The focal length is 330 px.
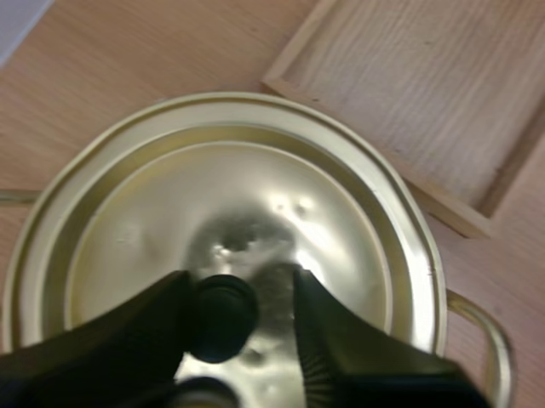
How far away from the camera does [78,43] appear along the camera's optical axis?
213mm

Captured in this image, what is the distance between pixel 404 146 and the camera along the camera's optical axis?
0.206m

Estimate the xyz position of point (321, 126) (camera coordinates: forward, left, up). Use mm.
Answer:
(137, -18, 30)

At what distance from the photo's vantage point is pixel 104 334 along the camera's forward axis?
7.5cm

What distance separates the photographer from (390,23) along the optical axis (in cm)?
21.2

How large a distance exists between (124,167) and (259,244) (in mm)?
65

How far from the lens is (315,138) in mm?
137

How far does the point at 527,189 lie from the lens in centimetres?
21.5

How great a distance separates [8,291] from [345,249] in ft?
0.445

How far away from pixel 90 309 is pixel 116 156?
6.7 centimetres

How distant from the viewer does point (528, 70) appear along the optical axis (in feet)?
0.699

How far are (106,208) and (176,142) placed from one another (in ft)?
0.137

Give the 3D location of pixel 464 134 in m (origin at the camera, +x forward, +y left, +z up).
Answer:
(0.208, -0.119, 0.041)

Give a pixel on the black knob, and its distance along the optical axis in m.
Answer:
[223,314], 0.118 m

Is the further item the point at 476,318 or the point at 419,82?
the point at 419,82

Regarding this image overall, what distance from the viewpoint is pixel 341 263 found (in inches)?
5.46

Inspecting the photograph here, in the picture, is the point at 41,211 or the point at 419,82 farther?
the point at 419,82
